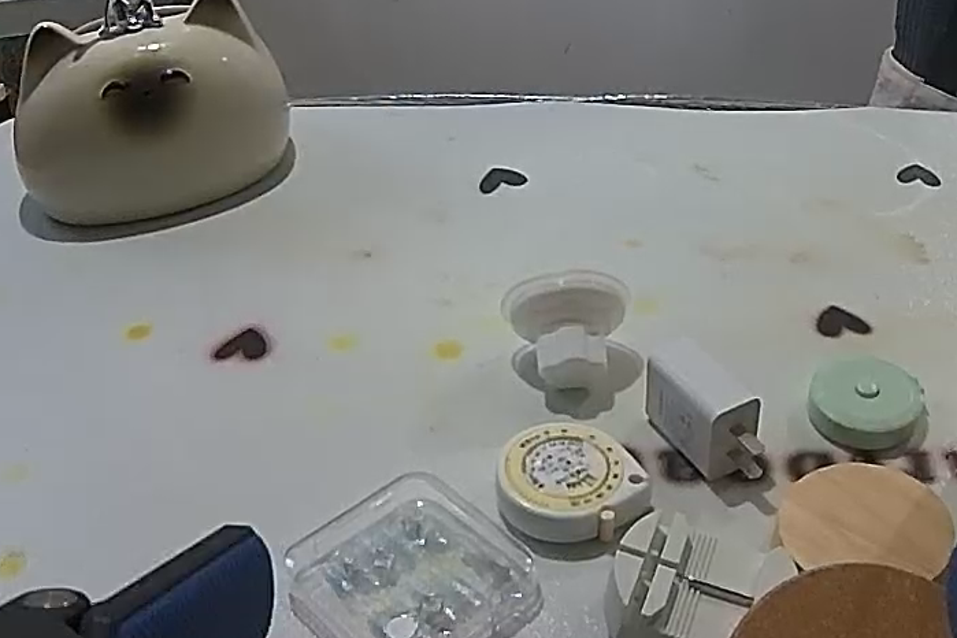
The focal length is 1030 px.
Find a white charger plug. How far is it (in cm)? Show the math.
Position in the image: (703, 405)
Endpoints: (646, 361), (762, 464)
Size in the image = sqrt((762 - 646)**2 + (464 - 361)**2) = 155 px
Physical size ~ 6.3 cm
Distance = focal length * physical size / size in the image = 1030 * 6.3 / 155 = 41.9 cm
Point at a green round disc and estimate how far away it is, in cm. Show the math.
Position in the image: (867, 403)
Endpoints: (807, 407), (926, 407)
Size in the image = 926 - 807 = 119 px
Physical size ~ 5.3 cm
Distance = focal length * physical size / size in the image = 1030 * 5.3 / 119 = 45.9 cm
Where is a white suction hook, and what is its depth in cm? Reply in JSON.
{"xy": [566, 327], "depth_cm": 44.4}
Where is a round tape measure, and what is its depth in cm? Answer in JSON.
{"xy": [566, 481], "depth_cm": 38.6}
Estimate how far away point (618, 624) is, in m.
0.332
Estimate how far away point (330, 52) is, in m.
1.318
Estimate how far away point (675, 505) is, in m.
0.400
